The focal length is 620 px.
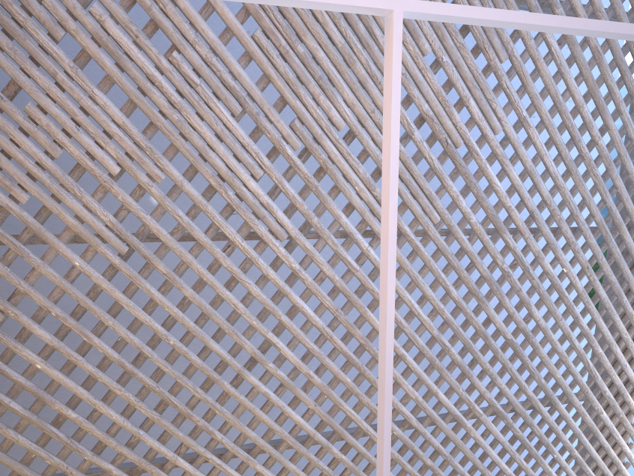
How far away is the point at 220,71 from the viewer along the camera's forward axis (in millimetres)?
2178

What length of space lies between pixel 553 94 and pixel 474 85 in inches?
14.6

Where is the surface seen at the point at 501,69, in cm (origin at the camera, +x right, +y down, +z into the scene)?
(66, -56, 260)

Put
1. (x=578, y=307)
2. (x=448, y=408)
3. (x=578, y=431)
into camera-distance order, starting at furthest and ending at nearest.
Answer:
(x=578, y=307), (x=578, y=431), (x=448, y=408)

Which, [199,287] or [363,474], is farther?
[363,474]

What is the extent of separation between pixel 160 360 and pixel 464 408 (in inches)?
96.2

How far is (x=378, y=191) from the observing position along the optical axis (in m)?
2.40

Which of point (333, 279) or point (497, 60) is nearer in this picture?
point (333, 279)

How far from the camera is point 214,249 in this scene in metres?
2.16

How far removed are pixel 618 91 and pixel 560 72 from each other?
30 centimetres

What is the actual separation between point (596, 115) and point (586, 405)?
4.13 feet

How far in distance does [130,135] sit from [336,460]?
4.38 feet

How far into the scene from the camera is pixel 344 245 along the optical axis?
2424 mm

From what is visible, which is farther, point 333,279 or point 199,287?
point 333,279

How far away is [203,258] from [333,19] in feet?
4.75

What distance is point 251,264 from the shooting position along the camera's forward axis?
7.47 ft

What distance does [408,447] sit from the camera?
8.19 ft

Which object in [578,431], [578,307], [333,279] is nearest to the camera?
[333,279]

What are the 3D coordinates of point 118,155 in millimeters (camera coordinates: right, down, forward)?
(-578, -214, 2048)

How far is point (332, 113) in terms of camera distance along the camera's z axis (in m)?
2.33

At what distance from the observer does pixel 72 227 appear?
199 centimetres

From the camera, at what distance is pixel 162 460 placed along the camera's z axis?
7.22ft

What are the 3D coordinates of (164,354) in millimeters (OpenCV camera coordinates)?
(-816, 589, 3342)
